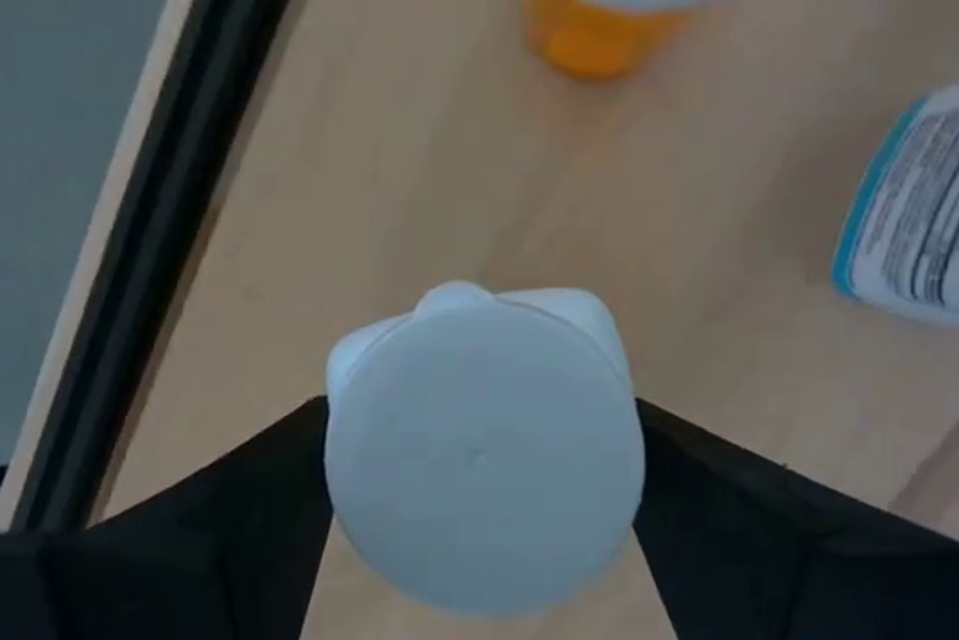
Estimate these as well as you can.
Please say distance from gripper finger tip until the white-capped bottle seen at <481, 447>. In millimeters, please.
about 38 mm

